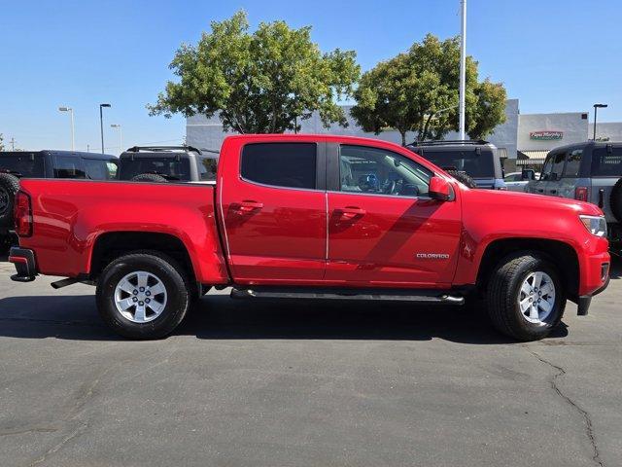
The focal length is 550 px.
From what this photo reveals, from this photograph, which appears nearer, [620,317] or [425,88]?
[620,317]

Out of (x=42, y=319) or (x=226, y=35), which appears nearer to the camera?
(x=42, y=319)

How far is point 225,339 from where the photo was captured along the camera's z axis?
556cm

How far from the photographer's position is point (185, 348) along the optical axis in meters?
5.23

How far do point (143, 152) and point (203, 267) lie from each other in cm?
534

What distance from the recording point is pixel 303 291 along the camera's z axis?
543 centimetres

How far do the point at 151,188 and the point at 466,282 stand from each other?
10.5ft

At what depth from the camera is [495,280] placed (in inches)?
210

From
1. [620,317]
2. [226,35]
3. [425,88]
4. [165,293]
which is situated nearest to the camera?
[165,293]

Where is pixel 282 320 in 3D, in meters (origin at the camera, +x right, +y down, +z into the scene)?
(-0.33, 0.99, 6.23)

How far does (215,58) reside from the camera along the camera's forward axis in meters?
21.8

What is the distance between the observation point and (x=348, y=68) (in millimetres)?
24281

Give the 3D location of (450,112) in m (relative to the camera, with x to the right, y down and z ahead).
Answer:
(7.13, -6.19, 28.06)

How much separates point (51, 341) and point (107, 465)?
2.72m

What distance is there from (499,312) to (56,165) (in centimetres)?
914

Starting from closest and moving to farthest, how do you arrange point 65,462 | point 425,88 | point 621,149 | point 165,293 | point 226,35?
point 65,462 → point 165,293 → point 621,149 → point 226,35 → point 425,88

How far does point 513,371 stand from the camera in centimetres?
465

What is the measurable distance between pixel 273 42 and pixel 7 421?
65.8 feet

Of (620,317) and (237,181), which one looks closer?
(237,181)

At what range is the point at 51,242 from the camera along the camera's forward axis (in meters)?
5.41

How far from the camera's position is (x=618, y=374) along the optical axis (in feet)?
15.1

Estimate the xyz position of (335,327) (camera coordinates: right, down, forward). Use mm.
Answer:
(270, 1020, 5969)

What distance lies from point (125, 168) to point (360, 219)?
238 inches
